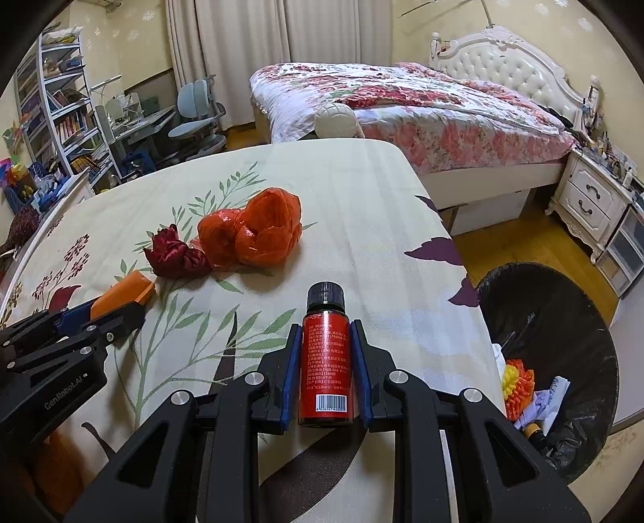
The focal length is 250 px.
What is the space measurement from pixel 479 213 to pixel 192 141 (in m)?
2.63

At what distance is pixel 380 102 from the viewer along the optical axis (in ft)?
1.70

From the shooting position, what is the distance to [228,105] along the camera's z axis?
6.967ft

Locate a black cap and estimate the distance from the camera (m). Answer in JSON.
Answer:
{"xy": [326, 297], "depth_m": 0.120}

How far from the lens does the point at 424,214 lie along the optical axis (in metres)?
0.20

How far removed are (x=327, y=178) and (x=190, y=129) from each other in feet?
7.28

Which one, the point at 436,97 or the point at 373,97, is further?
the point at 436,97

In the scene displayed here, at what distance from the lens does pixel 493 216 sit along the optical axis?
1060 mm

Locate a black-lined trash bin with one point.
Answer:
(564, 362)

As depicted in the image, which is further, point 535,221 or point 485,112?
point 535,221

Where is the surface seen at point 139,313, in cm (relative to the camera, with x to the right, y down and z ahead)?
(-12.4, 2.8, 12.9)

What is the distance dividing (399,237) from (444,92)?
34.10 inches

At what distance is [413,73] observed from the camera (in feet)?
5.16

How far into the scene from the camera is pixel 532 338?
244 millimetres

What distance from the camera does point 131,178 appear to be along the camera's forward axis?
1279mm

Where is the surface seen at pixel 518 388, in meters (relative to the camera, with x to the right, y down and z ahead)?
(0.213, 0.130, 0.186)

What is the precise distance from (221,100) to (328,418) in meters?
2.96

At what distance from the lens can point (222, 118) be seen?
2210 millimetres

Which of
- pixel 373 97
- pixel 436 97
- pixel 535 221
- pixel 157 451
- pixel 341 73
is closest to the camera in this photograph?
pixel 157 451

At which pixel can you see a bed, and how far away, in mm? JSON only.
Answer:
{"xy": [403, 101], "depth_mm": 532}
